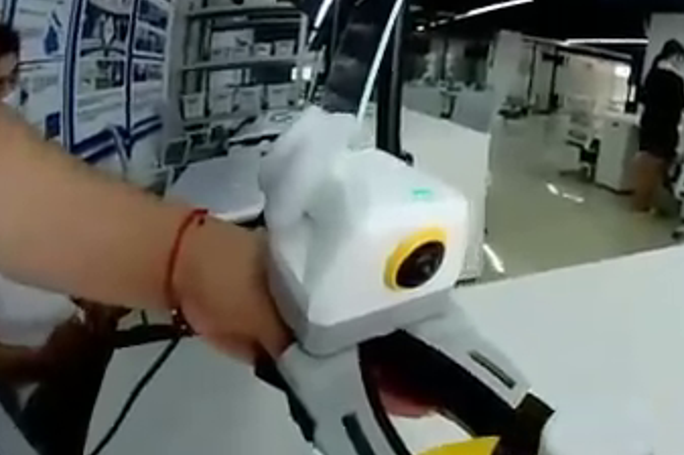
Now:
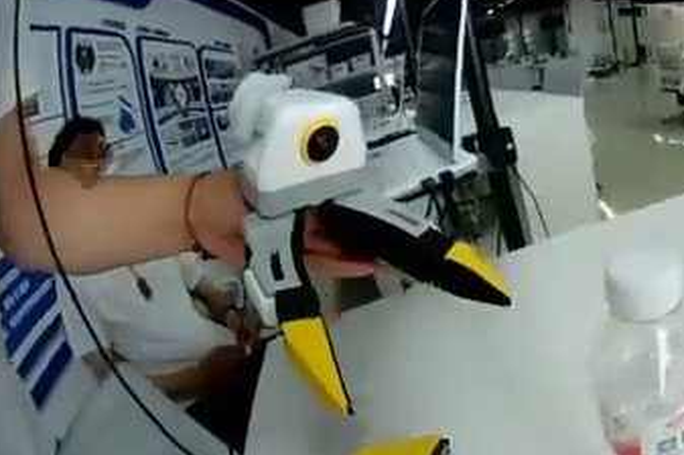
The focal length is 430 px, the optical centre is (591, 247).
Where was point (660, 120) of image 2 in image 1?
[558, 172]
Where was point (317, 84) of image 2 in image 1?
[239, 58]
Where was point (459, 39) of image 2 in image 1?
[380, 47]
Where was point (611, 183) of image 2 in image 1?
[498, 229]
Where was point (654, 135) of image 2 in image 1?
[549, 185]
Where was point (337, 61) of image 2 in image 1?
[263, 41]
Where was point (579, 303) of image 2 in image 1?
hidden
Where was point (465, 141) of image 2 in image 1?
hidden
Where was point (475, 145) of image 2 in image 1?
hidden
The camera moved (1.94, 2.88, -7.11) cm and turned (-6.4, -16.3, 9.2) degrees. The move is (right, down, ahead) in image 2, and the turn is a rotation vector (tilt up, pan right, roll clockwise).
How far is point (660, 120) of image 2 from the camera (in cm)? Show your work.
In image 1: (558, 172)
Lens distortion: small
Corrected for the turn = (558, 172) rotated by (6.4, 16.3, -9.2) degrees = (666, 116)
Disparity in x = 666 - 660 = 6 px, too small to triangulate
Depth by eye ≈ 465.1 cm
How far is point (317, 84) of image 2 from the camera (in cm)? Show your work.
In image 1: (239, 58)
Lens distortion: too large to triangulate
Depth by eye ≈ 398.0 cm
